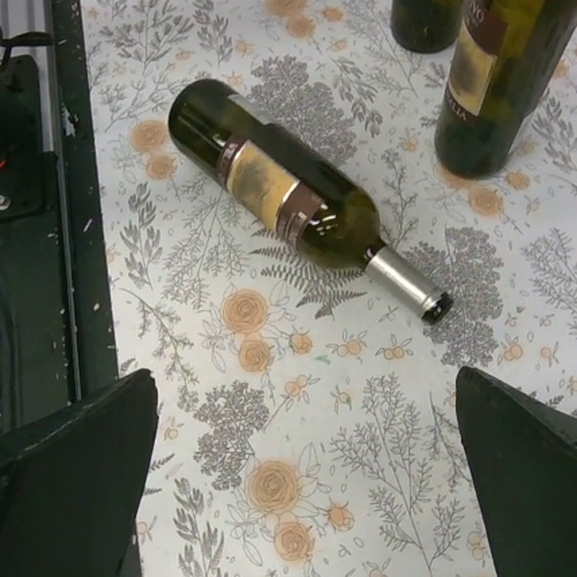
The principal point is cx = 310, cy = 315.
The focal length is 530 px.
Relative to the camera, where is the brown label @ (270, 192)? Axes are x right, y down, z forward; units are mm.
(-31, -96, 410)
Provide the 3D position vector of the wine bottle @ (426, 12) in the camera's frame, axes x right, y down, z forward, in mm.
(111, -289, 500)
